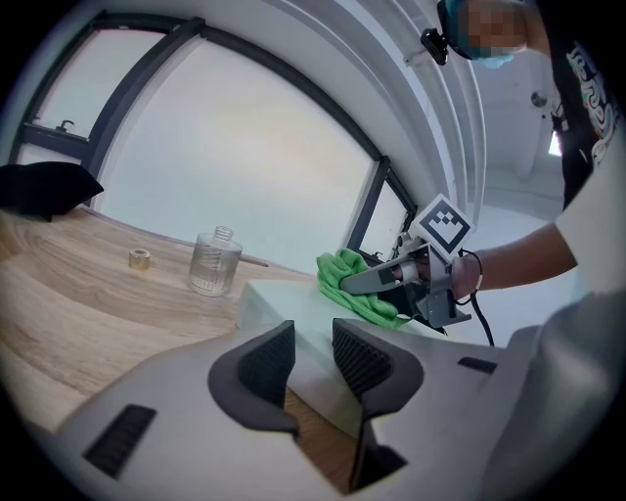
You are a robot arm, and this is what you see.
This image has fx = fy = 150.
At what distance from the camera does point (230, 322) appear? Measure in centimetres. 15.0
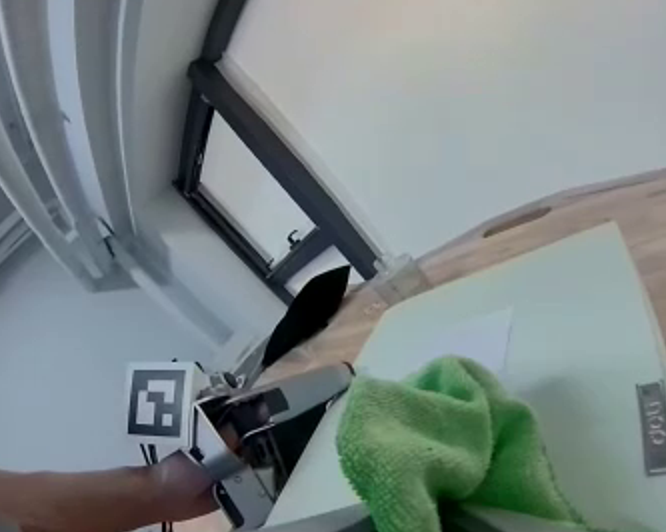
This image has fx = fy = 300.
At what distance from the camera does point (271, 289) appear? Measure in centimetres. 205.8
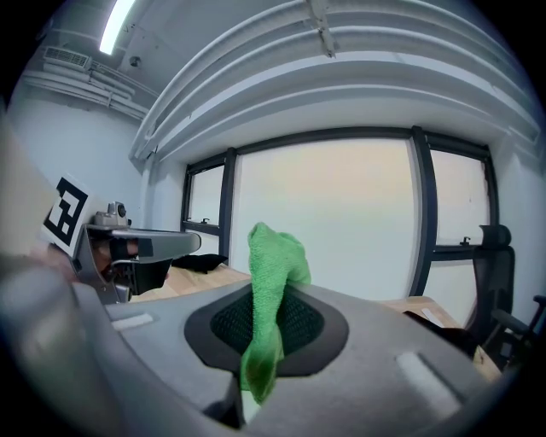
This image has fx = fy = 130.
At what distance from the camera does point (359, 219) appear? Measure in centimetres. 77.0
